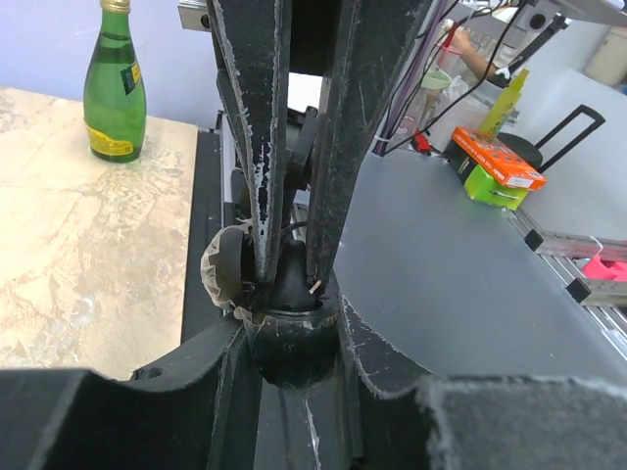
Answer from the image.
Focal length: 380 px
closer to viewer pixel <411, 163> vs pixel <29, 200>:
pixel <29, 200>
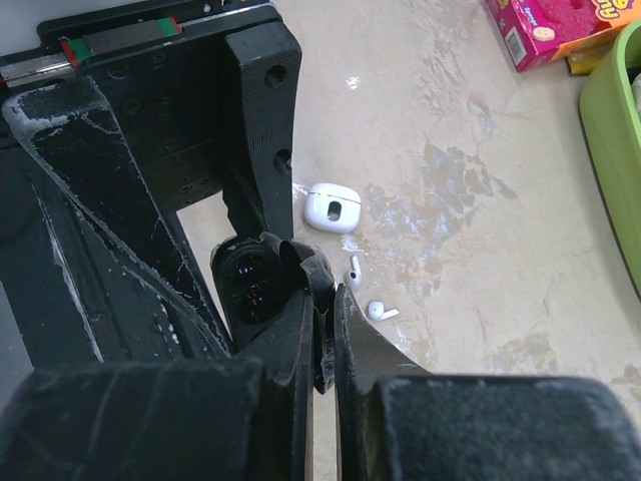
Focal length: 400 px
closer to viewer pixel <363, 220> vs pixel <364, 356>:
pixel <364, 356>
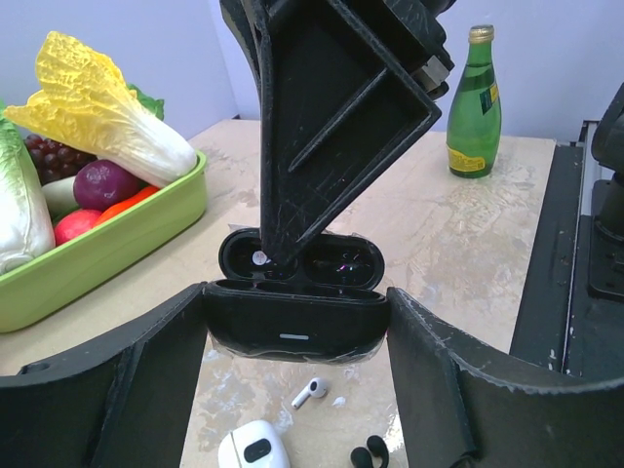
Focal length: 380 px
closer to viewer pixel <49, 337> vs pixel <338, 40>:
pixel <338, 40>
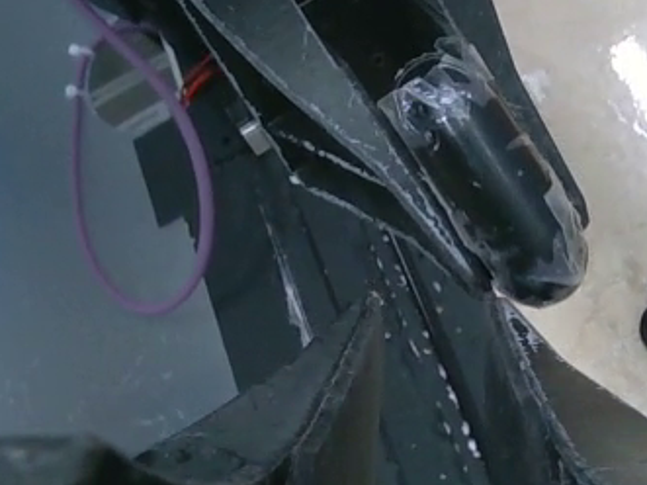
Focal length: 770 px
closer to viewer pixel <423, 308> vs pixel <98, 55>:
pixel <423, 308>
